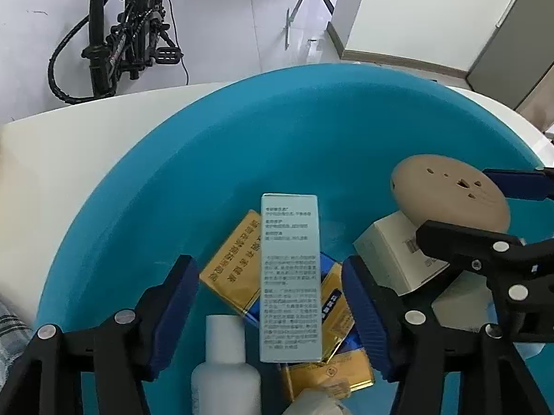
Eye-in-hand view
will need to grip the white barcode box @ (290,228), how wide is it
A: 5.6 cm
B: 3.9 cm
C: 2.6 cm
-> C
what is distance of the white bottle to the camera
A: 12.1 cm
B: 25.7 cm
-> A
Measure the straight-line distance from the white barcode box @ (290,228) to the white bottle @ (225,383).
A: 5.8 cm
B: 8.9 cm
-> B
